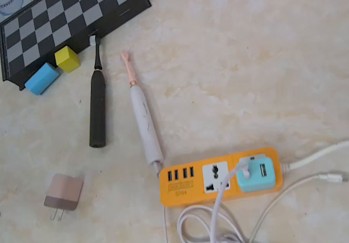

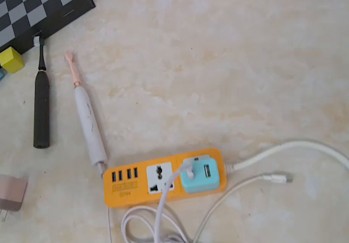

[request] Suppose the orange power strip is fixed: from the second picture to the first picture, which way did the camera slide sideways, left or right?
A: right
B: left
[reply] B
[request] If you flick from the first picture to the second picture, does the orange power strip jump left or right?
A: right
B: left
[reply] B
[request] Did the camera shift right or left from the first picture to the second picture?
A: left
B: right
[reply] B
